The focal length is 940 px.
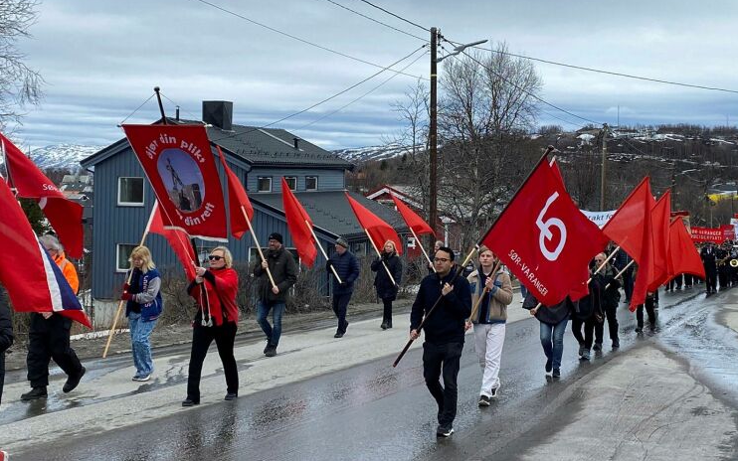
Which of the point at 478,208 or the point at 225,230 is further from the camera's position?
the point at 478,208

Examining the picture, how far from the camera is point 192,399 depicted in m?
10.2

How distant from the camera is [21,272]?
7492mm

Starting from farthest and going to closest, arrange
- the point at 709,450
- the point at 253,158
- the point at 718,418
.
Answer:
the point at 253,158 > the point at 718,418 > the point at 709,450

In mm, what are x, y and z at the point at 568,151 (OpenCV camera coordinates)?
(14230, -5637, 66862)

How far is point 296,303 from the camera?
22.6 m

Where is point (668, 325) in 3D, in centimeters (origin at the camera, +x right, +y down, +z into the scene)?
(670, 212, 2079)

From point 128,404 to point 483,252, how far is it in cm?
431

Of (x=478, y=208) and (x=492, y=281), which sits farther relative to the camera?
(x=478, y=208)

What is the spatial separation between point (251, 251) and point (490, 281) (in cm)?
2409

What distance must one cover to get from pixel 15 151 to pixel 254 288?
974 cm

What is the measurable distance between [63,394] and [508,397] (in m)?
5.20

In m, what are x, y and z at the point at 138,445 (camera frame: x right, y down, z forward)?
(-2.06, 1.92, 8.32)

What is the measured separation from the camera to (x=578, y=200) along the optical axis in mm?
61471

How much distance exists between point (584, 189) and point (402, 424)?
54.2 meters

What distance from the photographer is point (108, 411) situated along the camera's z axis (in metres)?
9.78

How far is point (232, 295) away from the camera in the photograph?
10.4m

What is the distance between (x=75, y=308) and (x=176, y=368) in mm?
5115

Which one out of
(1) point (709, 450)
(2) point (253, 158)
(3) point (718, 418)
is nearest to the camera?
(1) point (709, 450)

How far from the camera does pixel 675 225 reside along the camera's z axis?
22.6 metres

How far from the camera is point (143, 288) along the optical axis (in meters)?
11.4

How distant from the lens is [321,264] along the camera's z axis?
2659 centimetres

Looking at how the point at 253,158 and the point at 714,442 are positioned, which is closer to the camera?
the point at 714,442
